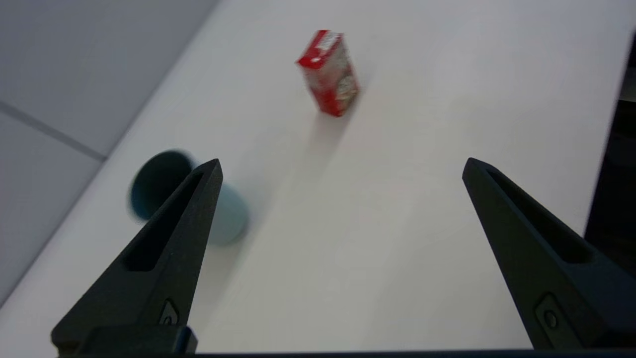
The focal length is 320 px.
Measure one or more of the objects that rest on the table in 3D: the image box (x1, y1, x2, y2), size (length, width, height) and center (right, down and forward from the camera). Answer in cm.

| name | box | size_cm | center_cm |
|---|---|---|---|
| red small box | [297, 30, 359, 117] | [5.2, 3.2, 8.4] | [1.6, -10.7, 35.1] |

